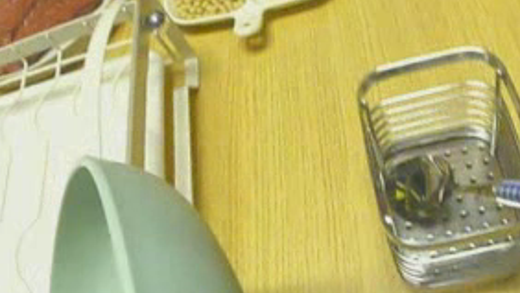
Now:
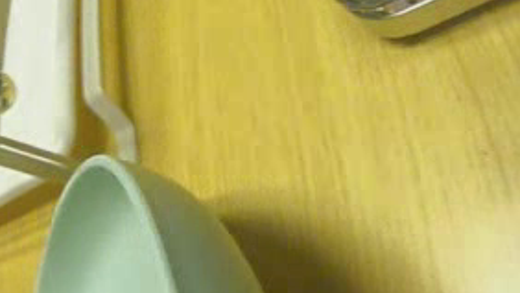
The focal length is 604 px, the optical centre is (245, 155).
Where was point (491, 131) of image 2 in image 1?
out of view
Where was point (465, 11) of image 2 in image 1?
[467, 288]
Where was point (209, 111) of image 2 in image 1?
out of view
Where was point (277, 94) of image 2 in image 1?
out of view
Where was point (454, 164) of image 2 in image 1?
out of view
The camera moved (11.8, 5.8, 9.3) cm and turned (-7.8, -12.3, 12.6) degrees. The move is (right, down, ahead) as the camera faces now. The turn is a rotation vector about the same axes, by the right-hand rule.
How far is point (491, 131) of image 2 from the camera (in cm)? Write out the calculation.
Same point in image 1: out of view, so can't triangulate
Estimated depth ~ 16.3 cm
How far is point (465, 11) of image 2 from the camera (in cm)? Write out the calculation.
Same point in image 1: (467, 288)
Lens distortion: too large to triangulate
Estimated depth ~ 18.2 cm
